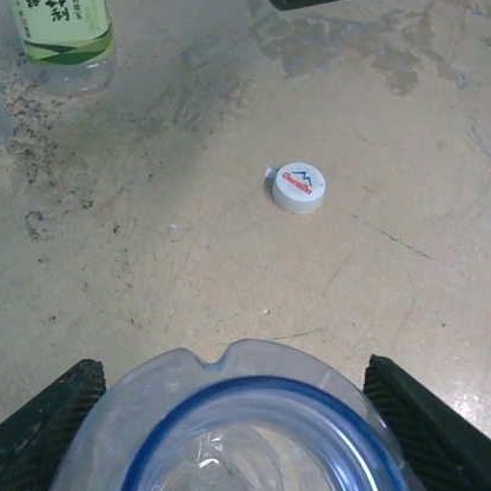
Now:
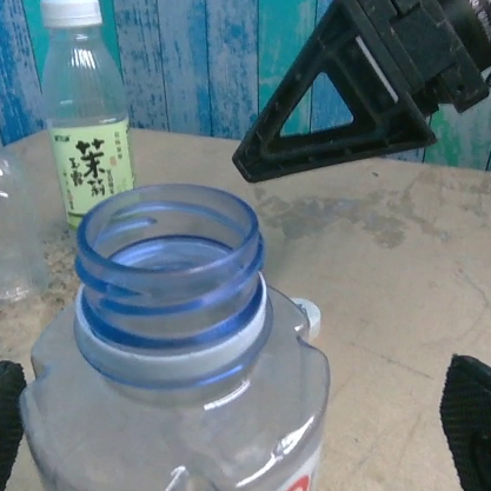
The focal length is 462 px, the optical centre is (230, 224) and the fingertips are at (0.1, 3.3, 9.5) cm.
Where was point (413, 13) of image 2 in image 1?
out of view
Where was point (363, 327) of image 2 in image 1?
[366, 197]
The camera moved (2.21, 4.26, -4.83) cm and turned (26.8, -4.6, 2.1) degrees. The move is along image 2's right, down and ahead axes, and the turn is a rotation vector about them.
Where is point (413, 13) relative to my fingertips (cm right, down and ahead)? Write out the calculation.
In image 1: out of view, so can't triangulate
Estimated depth ≈ 17.0 cm
Right of the camera ≈ 6.8 cm
Down from the camera ≈ -7.9 cm
Offset = (right, down, depth) − fingertips = (6.8, -7.9, 17.0) − (0.1, 3.3, 9.5) = (6.7, -11.2, 7.5) cm
Is that point where the fingertips would close? no
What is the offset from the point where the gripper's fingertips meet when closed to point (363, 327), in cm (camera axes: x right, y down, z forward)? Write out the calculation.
In image 1: (366, 197)
Lens distortion: small
Corrected for the turn = (366, 197) rotated by (-26.8, 4.6, -2.1) degrees = (425, 420)
Shift in y = 420 − 327 = 93 px
Pixels from centre = 420 − 224 = 196 px
Depth = (focal length × move down − pixels from centre × move ahead) / shift = (462 × 4.26 − 196 × (-4.83)) / 93 = (1968.12 − (-946.68)) / 93 = 2914.8 / 93 = 31.3 cm
Right of the camera = (x − centre x) × depth / focal length = (363 − 230) × 31.3 / 462 = 9.0 cm
Down from the camera = (y − centre y) × depth / focal length = (327 − 224) × 31.3 / 462 = 7.0 cm
Offset = (right, down, depth) − fingertips = (9.0, 7.0, 31.3) − (0.1, 3.3, 9.5) = (8.9, 3.7, 21.8) cm
Is that point where the fingertips would close? no
